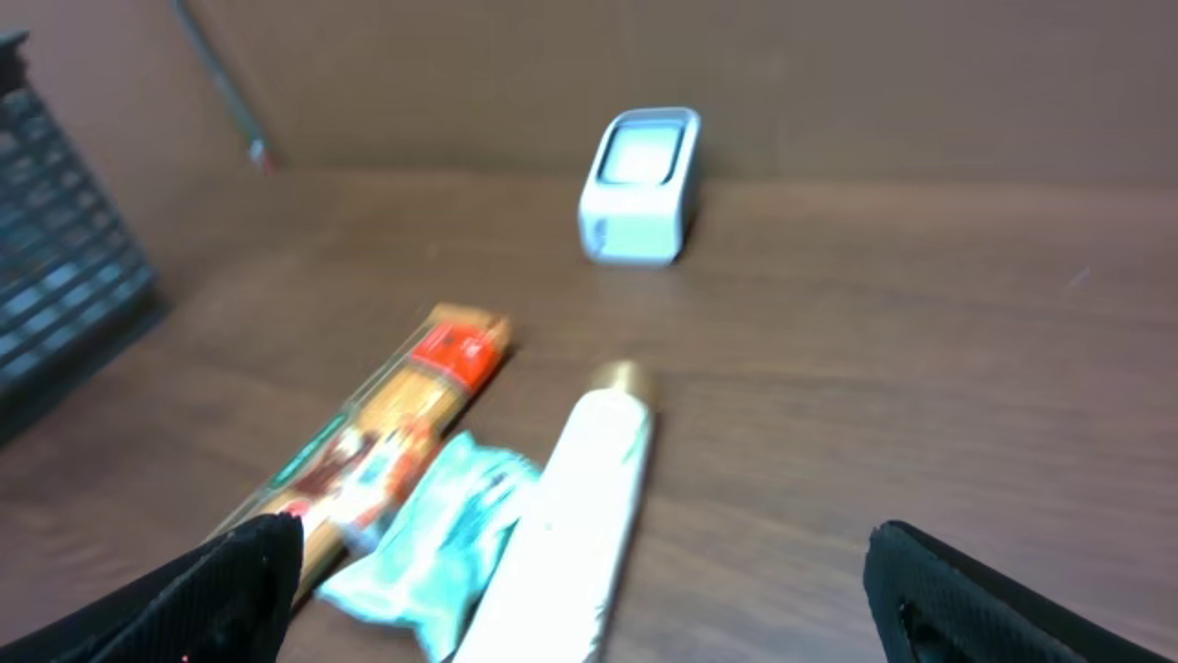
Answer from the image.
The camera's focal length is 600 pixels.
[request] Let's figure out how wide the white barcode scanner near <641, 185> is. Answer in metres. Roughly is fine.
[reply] 0.09 m
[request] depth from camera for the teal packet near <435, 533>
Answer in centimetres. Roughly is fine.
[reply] 33 cm
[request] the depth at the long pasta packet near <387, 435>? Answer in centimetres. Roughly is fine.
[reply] 37 cm
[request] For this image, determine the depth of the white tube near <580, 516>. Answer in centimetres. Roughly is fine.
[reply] 32 cm
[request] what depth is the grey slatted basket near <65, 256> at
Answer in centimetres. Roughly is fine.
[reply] 56 cm
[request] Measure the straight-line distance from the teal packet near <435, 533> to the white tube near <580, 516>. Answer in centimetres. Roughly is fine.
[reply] 8 cm
